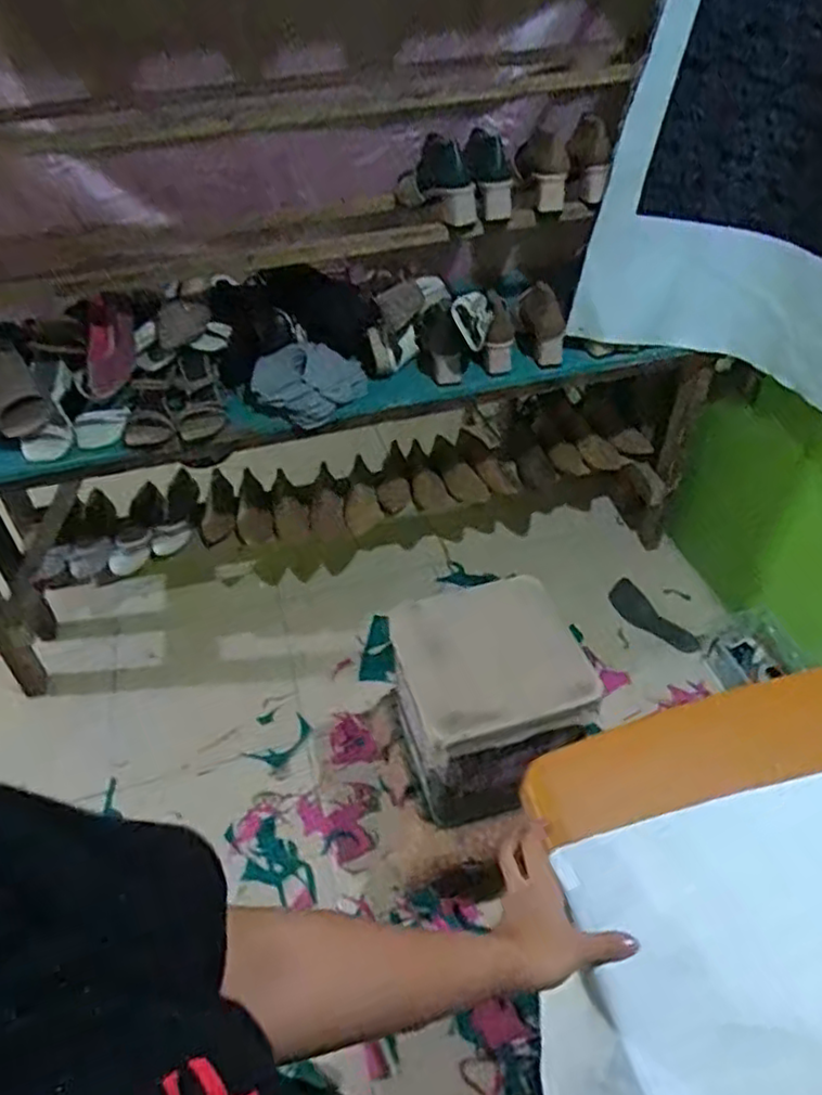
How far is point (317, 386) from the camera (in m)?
1.210
